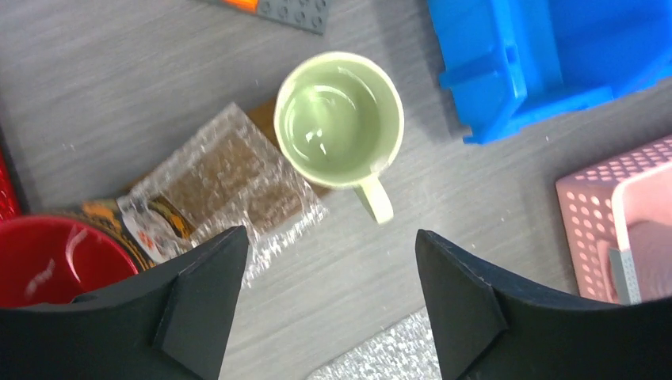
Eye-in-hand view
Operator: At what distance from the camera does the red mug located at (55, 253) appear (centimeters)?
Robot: around 26.0 cm
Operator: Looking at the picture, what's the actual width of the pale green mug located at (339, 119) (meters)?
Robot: around 0.086 m
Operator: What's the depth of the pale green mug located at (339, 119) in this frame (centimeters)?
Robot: around 31.1 cm
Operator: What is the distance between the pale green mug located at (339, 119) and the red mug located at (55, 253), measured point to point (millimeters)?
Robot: around 251 mm
